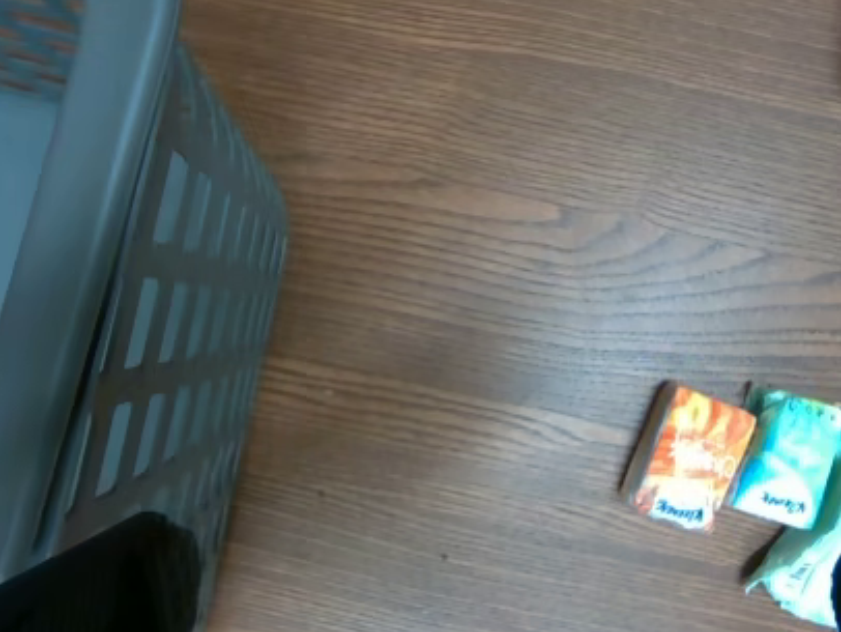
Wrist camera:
In the pointing direction, the distance still to close between the jaws and the grey plastic basket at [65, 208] is 0.041 meters.
Lining my fingers up with the grey plastic basket takes a sideways move of 0.076 meters to the left.
